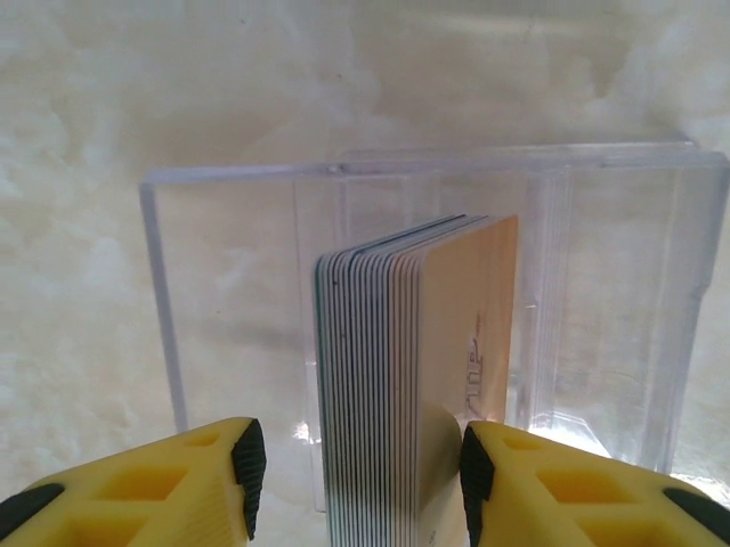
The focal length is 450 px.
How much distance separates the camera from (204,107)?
0.135m

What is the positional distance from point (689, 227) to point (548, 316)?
4.4 centimetres

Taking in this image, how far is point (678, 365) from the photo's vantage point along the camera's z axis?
0.130 m

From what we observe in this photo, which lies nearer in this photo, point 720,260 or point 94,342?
point 720,260

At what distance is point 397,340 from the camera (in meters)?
0.072

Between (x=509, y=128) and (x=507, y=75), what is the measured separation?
0.044 ft

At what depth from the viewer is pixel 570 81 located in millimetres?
116

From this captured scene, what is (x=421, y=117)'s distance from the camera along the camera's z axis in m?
0.125

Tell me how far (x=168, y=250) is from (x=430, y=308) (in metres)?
0.108

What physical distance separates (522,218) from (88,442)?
0.184 metres

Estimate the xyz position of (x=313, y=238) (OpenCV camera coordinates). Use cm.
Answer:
(-1.4, -1.2, 14.0)

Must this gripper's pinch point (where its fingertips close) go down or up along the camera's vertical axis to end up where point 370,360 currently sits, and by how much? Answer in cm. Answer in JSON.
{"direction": "up", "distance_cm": 2.1}

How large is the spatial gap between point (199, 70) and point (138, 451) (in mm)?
109

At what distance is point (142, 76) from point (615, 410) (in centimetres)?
17.8

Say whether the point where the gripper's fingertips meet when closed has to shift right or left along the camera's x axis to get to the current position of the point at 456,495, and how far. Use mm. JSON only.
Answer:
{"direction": "right", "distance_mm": 20}

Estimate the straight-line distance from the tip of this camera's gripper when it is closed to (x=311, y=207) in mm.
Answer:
72

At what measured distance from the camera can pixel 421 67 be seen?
4.79 inches

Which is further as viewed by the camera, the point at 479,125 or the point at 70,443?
the point at 70,443

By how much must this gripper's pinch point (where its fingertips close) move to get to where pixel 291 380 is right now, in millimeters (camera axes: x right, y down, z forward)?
(-24, 1, 61)

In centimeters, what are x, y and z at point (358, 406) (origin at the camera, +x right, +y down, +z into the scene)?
(0.0, 2.2, 7.7)

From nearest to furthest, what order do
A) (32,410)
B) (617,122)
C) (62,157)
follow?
1. (617,122)
2. (62,157)
3. (32,410)

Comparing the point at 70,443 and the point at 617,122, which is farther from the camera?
the point at 70,443

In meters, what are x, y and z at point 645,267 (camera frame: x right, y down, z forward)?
(0.081, -0.003, 0.125)

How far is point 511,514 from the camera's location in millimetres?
65

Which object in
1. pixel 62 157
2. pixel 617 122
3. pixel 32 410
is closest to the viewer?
pixel 617 122

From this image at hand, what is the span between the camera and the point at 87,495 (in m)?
0.061

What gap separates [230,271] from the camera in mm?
148
